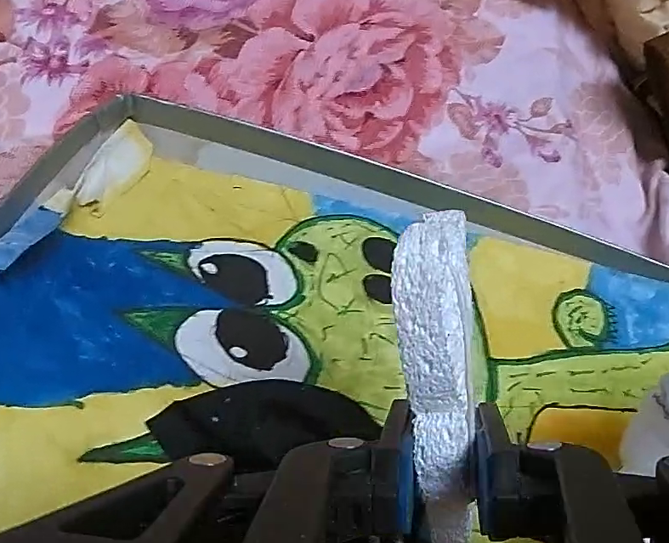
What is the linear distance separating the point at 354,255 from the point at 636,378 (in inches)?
6.18

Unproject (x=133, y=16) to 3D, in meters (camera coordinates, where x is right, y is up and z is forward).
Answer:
(-0.125, 0.150, 0.348)

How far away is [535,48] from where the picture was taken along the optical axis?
0.437 m

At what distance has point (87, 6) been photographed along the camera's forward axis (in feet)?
1.094

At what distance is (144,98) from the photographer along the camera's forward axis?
1.028 ft

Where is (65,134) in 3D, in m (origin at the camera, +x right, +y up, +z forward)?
(-0.127, 0.062, 0.274)

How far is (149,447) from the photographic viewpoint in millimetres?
208

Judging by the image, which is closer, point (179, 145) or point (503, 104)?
point (179, 145)

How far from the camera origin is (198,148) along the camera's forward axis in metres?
0.325

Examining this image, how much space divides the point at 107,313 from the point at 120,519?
6.86 inches

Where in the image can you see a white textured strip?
(432, 314)

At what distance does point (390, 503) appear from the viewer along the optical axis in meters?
0.101

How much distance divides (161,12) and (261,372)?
0.237 m

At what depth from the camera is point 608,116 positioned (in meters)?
0.441

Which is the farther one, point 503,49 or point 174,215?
point 503,49

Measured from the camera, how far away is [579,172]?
0.402m

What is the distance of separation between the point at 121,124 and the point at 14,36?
0.294 feet

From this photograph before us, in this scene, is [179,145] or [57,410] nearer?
[57,410]

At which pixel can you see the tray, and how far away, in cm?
(303, 153), 32.6 cm
